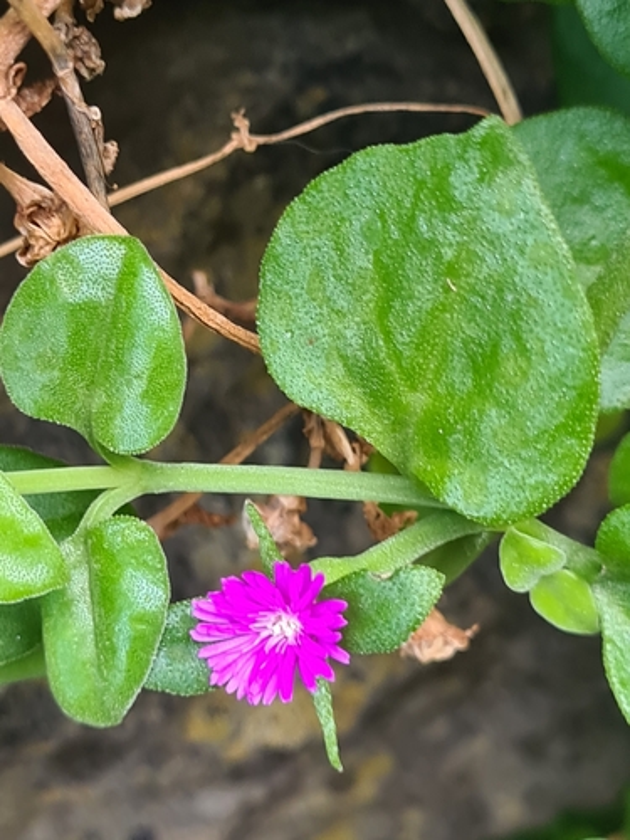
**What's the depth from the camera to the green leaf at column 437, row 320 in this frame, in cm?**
13.3 cm

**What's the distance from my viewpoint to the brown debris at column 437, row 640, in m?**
0.167 m

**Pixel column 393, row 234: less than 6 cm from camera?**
no

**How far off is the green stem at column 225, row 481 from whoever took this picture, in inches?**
5.5 in

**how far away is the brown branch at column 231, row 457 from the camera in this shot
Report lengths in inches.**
6.7 in

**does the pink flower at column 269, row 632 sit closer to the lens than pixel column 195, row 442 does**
yes

